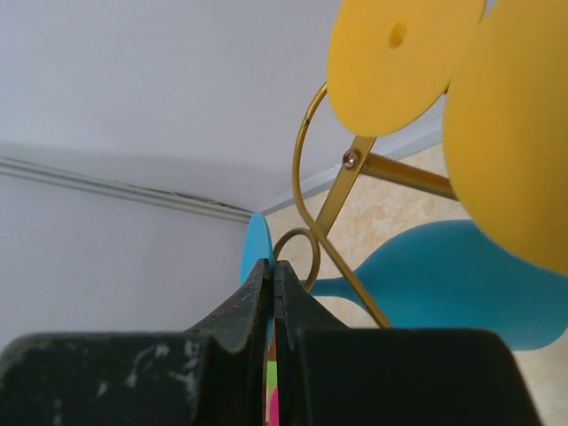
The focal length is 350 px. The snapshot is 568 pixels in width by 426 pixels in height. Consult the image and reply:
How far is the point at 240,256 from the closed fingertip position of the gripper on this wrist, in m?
0.878

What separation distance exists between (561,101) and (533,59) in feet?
0.037

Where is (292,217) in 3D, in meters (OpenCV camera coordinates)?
(0.020, 0.004, 0.831)

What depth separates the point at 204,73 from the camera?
0.462 meters

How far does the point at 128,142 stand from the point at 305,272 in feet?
1.440

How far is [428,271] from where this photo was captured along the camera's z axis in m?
0.173

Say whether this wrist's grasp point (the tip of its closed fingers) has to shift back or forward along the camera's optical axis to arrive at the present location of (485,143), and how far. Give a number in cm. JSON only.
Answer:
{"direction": "back", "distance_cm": 6.4}

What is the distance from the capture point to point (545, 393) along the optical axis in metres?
0.343

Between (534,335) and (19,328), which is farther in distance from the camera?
(19,328)

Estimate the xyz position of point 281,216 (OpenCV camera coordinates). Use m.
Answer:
(-0.005, 0.002, 0.880)

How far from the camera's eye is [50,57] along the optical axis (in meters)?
0.448

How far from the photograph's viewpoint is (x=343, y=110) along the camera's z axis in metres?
0.141

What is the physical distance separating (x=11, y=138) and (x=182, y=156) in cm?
32.5

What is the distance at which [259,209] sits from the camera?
3.333 feet

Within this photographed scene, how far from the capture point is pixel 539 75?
7.6cm

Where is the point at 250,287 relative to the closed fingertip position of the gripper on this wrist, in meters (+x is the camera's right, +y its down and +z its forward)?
(-0.006, 0.001, -0.044)

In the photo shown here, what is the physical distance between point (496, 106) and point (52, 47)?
1.707ft

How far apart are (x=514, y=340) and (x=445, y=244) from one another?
0.060 m

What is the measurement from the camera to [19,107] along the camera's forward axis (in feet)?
1.856

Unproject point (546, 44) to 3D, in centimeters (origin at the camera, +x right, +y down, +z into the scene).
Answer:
(5.7, -3.7, 7.4)

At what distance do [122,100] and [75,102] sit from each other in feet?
0.268

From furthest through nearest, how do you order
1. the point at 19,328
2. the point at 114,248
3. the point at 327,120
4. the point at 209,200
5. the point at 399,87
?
1. the point at 209,200
2. the point at 114,248
3. the point at 19,328
4. the point at 327,120
5. the point at 399,87

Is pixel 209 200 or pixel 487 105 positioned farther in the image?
pixel 209 200

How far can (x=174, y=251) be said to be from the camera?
0.920m

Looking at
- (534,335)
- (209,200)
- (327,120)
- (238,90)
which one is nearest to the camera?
(534,335)

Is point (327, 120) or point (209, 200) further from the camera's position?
point (209, 200)

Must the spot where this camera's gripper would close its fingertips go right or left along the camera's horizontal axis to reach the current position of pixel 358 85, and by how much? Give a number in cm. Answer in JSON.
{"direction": "right", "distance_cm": 3.3}
